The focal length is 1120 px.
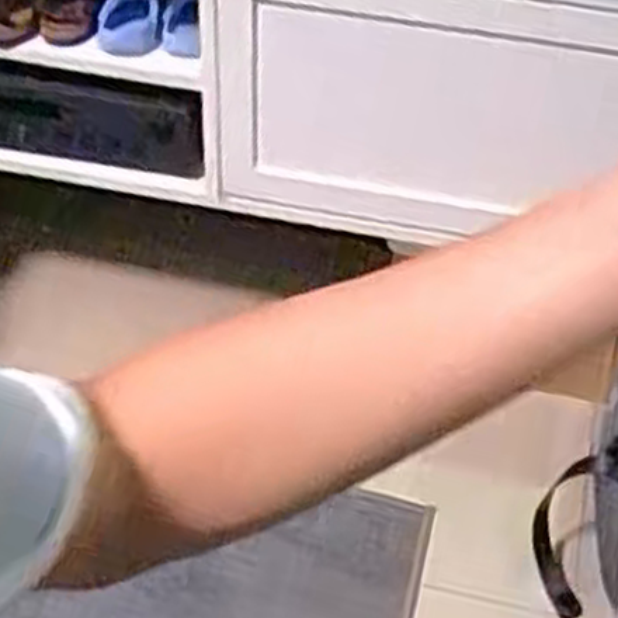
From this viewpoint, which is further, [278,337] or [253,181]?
[253,181]

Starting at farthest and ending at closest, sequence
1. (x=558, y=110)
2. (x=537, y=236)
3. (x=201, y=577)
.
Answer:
(x=201, y=577)
(x=558, y=110)
(x=537, y=236)

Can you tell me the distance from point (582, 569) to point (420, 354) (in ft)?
3.135

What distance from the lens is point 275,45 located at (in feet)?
3.978

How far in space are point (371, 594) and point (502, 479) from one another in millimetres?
243

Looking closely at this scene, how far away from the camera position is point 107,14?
4.225 ft

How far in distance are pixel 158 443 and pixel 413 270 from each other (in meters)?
0.120

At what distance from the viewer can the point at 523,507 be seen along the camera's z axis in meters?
1.384

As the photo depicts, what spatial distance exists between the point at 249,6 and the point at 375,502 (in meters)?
0.622

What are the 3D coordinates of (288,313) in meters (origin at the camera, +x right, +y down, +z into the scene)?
(-0.008, 0.001, 0.450)

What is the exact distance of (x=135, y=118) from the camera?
1331 mm

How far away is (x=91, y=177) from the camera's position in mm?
1404

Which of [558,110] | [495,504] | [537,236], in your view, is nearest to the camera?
[537,236]

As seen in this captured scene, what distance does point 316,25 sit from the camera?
3.865ft

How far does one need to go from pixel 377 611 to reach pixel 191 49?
2.200ft

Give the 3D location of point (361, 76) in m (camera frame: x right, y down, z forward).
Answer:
(0.057, -0.254, 1.200)

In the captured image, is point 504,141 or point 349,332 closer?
point 349,332

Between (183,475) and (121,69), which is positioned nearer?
(183,475)

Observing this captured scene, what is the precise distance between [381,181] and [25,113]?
1.481ft

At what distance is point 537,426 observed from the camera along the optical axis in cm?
151.4

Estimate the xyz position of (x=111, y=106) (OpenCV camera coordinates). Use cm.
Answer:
(-23.5, -24.3, 133.0)

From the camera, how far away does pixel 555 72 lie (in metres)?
1.116

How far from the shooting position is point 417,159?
4.054 feet
